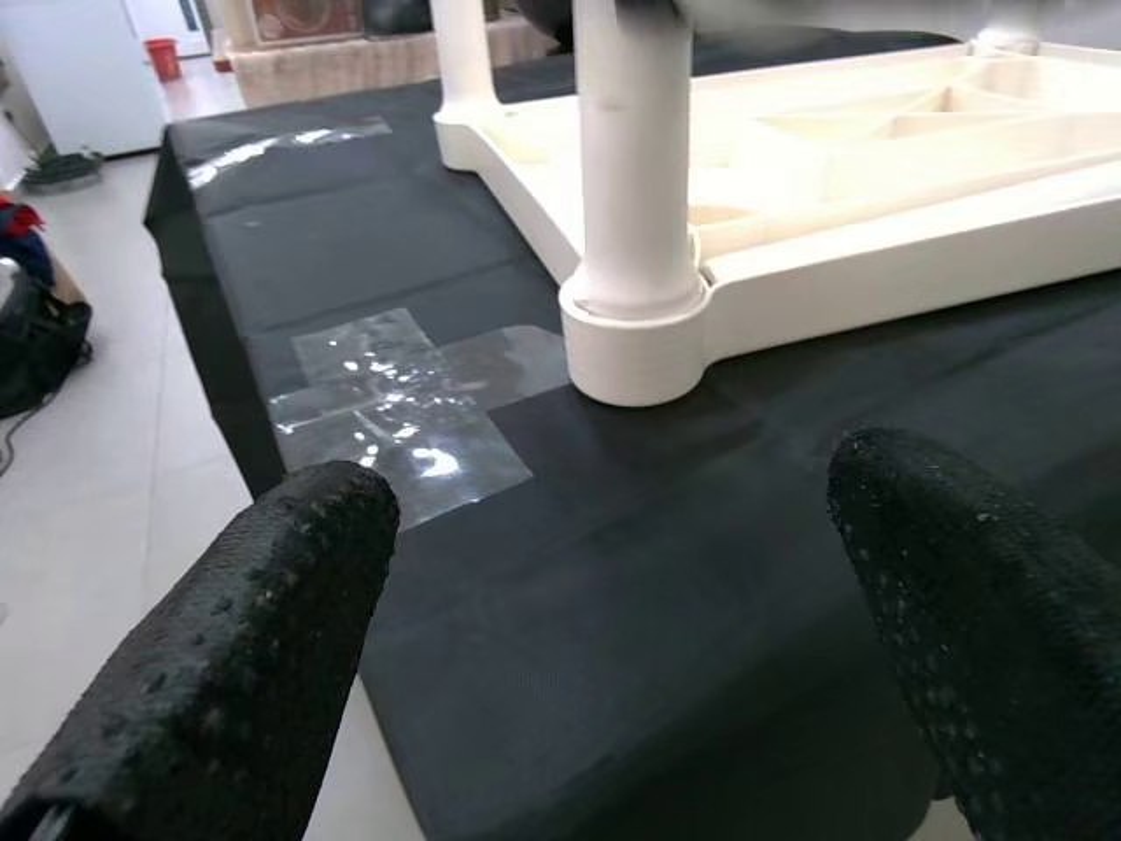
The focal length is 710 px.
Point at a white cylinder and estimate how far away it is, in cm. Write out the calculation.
Position in the image: (636, 275)
Opposite edges: (582, 160), (687, 160)
Span in pixels = 687 − 582 = 105 px
Real span ≈ 3.4 cm
Distance from the camera = focal length × real span ÷ span in pixels = 710 × 3.4 ÷ 105 = 23.0 cm
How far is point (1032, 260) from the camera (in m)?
0.296
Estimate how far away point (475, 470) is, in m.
0.238
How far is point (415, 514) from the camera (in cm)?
22.3
